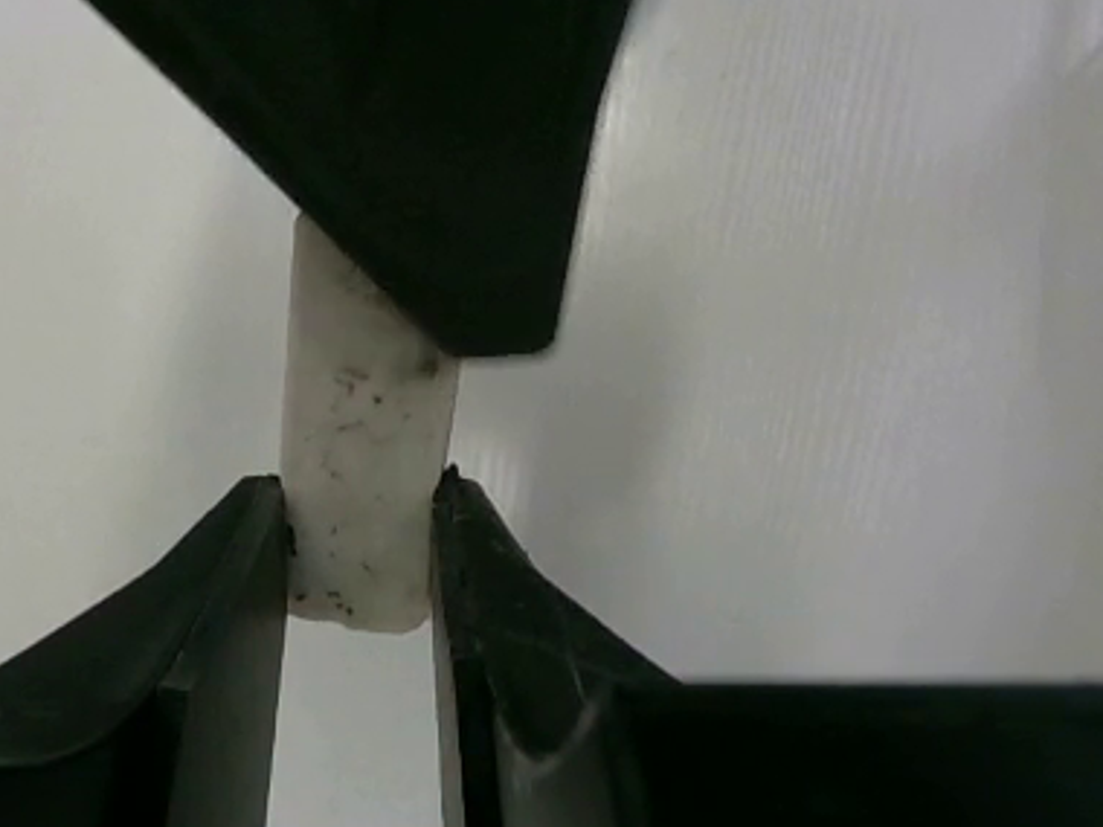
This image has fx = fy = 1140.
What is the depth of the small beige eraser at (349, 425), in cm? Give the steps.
Real size ≈ 2.0 cm
Endpoints: (284, 421), (452, 432)
Size in the image = √((452 - 284)² + (432 - 421)²) = 168 px
Distance from the camera = focal length · real size / size in the image = 1140 · 2.0 / 168 = 13.6 cm
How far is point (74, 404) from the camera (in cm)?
43.0
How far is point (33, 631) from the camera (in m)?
0.42
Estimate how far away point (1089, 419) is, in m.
0.38
